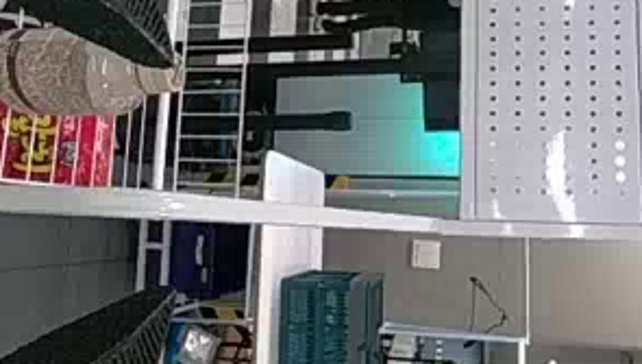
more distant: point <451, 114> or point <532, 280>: Point <532, 280>.
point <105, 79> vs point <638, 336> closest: Point <105, 79>.
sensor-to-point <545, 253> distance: 197 cm.
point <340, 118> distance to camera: 175 cm.
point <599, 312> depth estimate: 189 cm.
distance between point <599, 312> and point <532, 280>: 30 cm.
